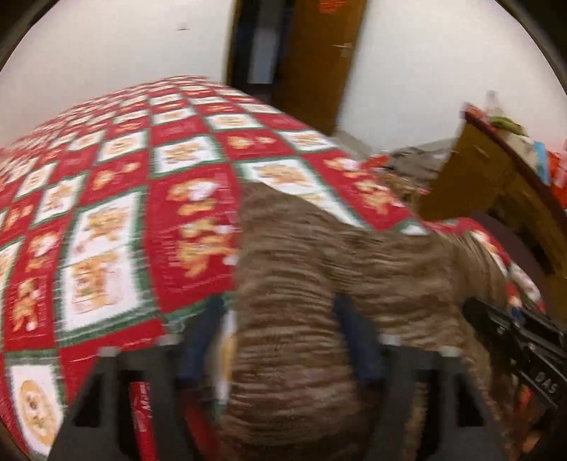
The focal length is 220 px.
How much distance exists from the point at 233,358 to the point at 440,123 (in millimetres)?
1806

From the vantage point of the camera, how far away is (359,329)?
0.092 m

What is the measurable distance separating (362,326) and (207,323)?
0.250 ft

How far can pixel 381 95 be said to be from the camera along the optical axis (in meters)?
1.479

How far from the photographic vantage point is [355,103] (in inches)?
68.28

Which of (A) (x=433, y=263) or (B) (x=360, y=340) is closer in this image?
(B) (x=360, y=340)

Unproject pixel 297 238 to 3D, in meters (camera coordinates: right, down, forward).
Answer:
(0.009, 0.005, 0.148)

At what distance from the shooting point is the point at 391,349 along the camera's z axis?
3.03 inches

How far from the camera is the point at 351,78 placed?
1.638 metres

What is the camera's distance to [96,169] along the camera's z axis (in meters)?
0.212

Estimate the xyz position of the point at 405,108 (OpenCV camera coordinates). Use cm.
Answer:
(98.2, -98.7, 134.5)

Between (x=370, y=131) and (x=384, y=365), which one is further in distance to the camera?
(x=370, y=131)

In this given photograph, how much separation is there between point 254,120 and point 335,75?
1.892 m

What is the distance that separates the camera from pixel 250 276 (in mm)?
123

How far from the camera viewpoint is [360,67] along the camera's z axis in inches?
58.96

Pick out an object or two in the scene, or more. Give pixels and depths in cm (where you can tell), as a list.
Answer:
- wooden cabinet (496,180)
- brown knit garment (293,294): 11.5 cm

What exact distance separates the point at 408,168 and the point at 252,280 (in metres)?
1.360

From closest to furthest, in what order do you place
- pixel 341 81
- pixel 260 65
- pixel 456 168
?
pixel 456 168 < pixel 341 81 < pixel 260 65
